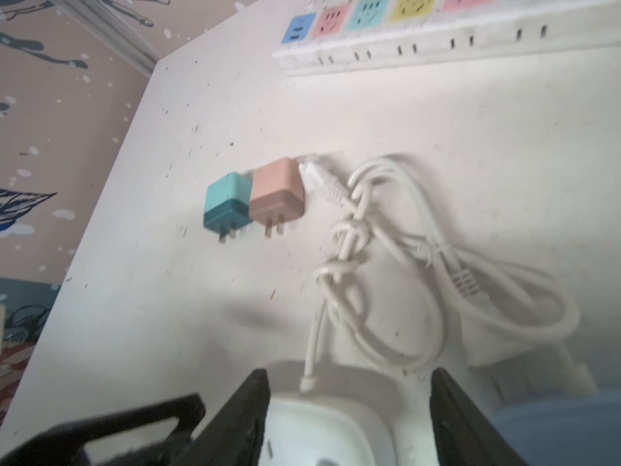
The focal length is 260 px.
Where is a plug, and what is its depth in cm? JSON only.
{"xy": [229, 193], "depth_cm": 24.0}
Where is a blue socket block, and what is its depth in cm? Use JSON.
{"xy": [299, 25], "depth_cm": 27.2}
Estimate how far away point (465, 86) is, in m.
0.195
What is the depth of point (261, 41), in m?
0.365
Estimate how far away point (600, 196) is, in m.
0.138
